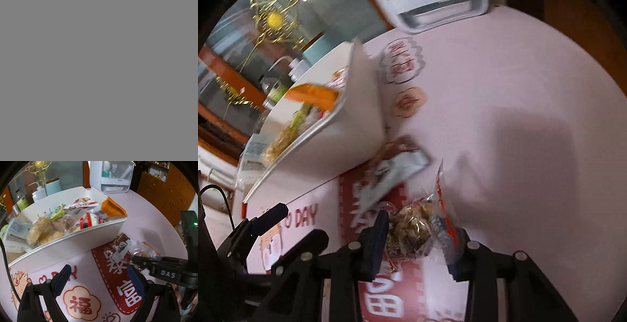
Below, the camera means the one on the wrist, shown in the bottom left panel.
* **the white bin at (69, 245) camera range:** 0.13 m
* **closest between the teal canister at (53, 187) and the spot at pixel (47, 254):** the spot at pixel (47, 254)
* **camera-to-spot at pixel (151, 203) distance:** 1.32 m
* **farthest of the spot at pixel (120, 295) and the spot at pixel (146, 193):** the spot at pixel (146, 193)
